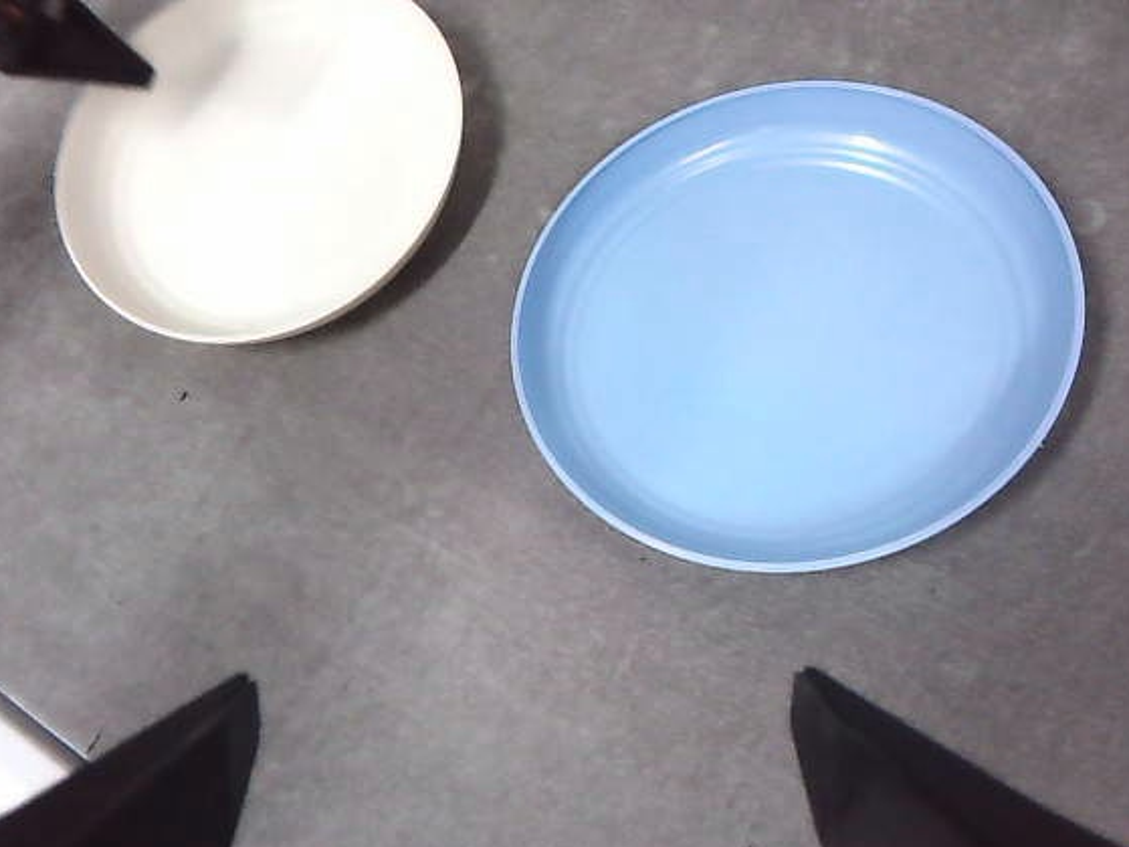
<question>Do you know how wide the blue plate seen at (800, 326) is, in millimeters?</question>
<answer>about 200 mm</answer>
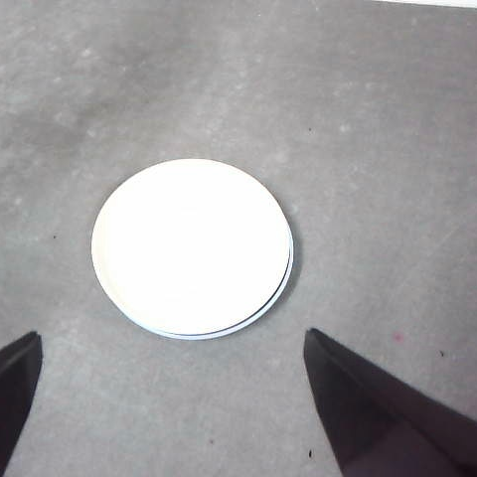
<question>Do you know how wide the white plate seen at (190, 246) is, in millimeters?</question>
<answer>about 215 mm</answer>
